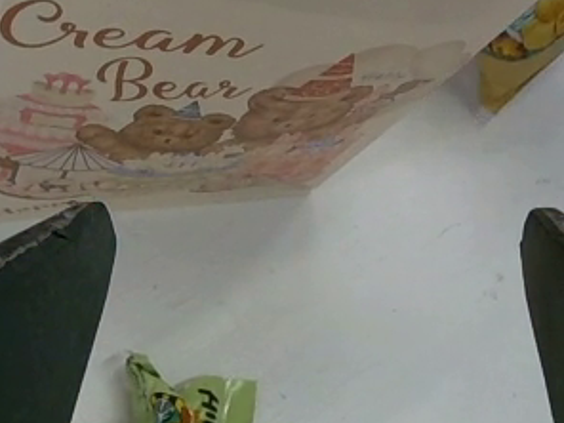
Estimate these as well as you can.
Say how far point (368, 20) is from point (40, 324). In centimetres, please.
That's roughly 17.1 centimetres.

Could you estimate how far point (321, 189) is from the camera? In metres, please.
Maybe 0.489 metres.

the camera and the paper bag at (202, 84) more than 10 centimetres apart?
yes

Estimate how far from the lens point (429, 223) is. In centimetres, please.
Roughly 51.8 centimetres from the viewpoint.

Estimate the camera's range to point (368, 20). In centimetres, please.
Somewhere near 25.6 centimetres.

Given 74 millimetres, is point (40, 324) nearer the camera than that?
no

